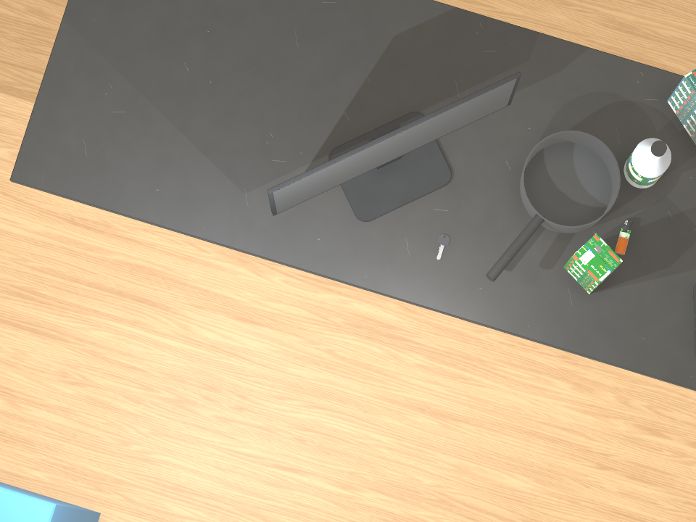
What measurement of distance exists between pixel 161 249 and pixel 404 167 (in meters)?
0.933

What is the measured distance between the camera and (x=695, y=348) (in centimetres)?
542.5

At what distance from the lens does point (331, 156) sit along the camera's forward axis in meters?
5.466

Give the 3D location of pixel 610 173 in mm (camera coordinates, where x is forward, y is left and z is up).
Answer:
(5457, -544, 181)

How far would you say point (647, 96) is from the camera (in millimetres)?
5491

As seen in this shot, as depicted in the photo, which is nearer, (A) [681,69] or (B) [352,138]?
(B) [352,138]

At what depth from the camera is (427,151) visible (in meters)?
5.468

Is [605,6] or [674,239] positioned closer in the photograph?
[674,239]

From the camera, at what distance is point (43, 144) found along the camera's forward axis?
5.479 meters

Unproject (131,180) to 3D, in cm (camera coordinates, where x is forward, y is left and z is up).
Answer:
(547.0, 44.9, 16.6)

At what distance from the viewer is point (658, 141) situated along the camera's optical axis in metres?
5.176

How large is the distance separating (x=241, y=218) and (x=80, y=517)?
775 mm

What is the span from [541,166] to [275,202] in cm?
62.6

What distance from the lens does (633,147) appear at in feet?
17.976

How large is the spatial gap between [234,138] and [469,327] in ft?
3.148

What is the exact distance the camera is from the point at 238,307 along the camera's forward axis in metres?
6.179
